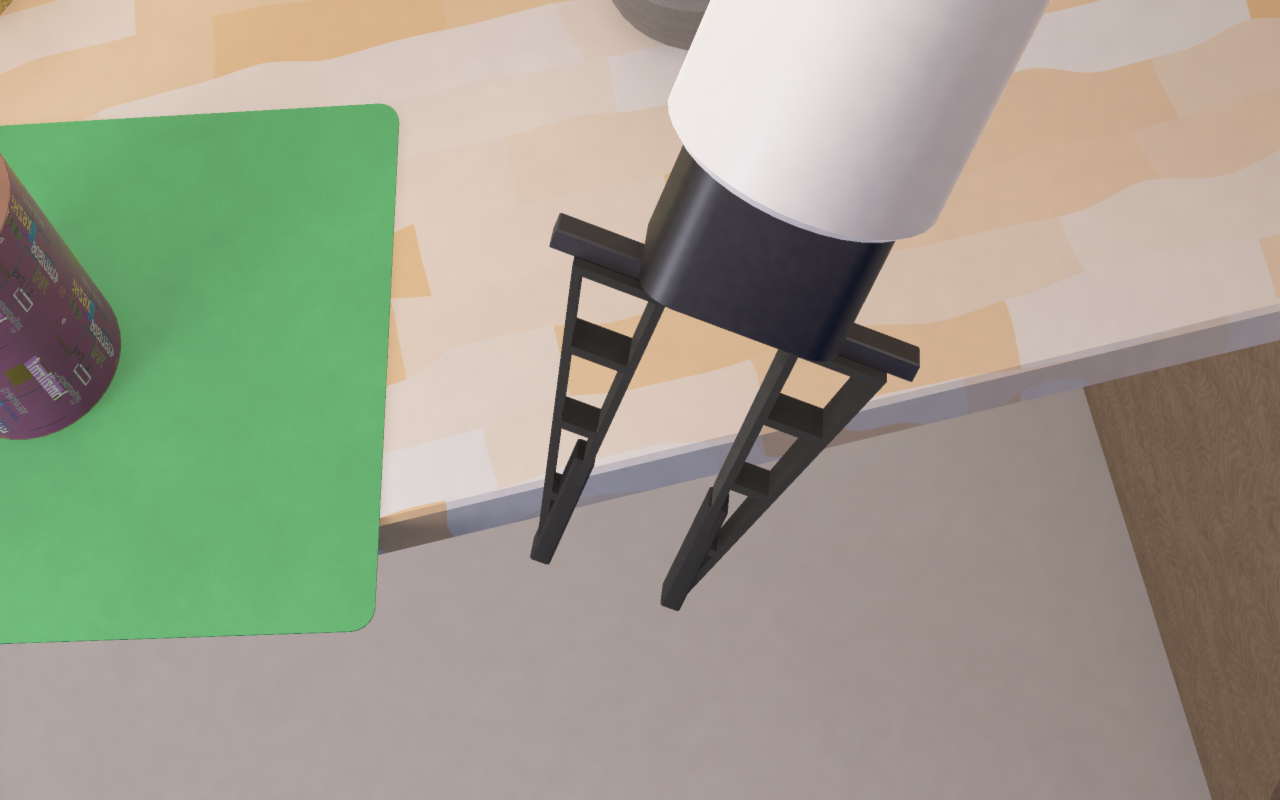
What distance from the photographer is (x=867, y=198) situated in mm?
583

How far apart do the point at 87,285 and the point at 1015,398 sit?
0.325 meters

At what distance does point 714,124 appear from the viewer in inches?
23.11

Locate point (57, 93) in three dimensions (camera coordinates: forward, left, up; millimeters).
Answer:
(932, 221, 116)

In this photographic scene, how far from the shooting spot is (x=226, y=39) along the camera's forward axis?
93.3 centimetres

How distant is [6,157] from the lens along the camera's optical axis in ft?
3.026

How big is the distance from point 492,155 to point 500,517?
0.136m

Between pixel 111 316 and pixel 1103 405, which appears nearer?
pixel 111 316

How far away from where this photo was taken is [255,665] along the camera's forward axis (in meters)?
1.790

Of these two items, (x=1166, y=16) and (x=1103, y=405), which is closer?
(x=1166, y=16)

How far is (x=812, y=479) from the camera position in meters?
1.797

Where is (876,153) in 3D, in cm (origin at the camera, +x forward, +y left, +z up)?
(57.6, -5.5, 5.8)

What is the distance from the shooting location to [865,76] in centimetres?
56.4

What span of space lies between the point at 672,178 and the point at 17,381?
0.300m

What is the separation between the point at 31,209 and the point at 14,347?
48mm

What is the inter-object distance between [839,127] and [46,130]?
446mm

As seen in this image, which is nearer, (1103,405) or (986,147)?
(986,147)

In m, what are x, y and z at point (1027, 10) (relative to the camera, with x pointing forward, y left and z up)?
(0.566, -0.089, 0.090)

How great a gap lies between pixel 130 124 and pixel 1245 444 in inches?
25.50

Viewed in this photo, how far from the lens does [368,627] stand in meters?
1.792

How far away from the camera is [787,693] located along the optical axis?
1735mm
